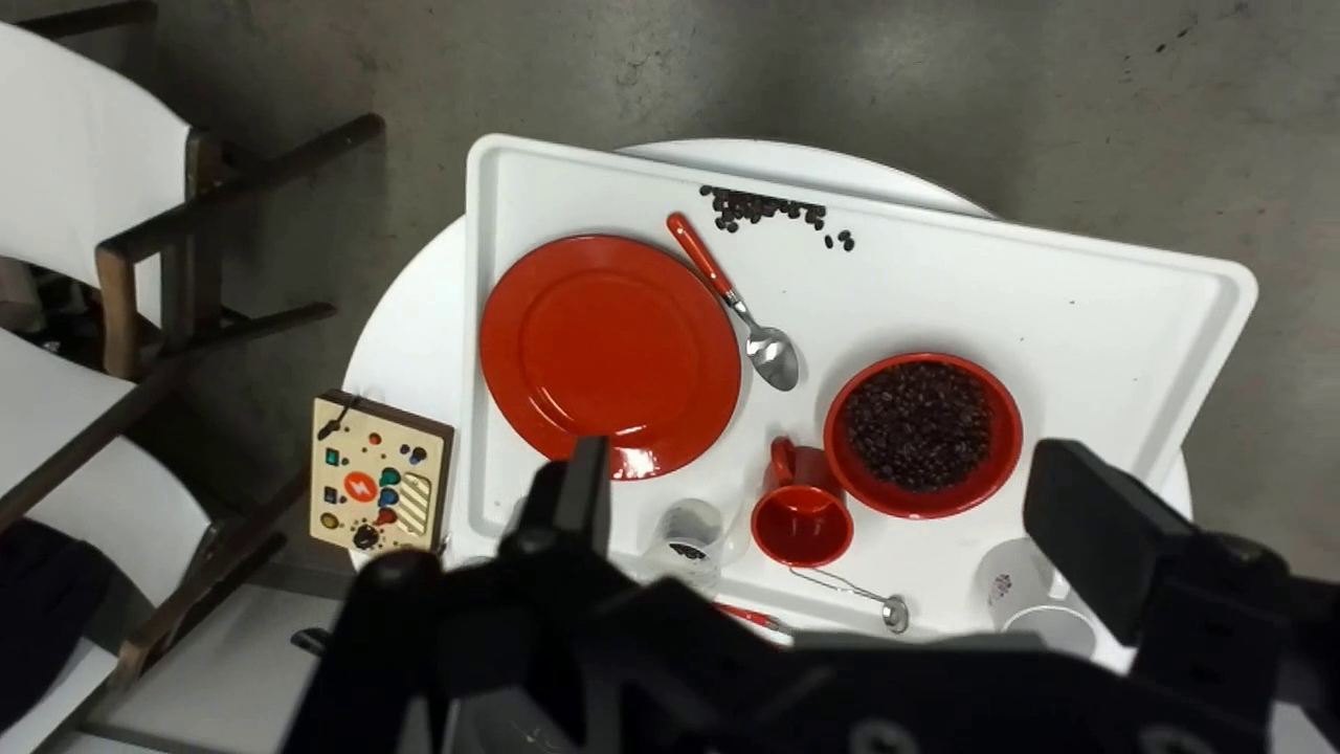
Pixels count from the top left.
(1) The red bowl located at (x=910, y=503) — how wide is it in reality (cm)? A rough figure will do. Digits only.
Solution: 16
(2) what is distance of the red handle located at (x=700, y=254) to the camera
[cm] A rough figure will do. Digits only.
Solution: 68
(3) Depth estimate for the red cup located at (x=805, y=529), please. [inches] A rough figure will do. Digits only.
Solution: 29
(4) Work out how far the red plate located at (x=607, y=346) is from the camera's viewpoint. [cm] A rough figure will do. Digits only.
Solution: 73
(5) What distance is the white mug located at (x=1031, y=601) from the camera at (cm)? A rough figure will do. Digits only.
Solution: 67
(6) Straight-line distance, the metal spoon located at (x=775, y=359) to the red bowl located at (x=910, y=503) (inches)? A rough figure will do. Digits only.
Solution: 7
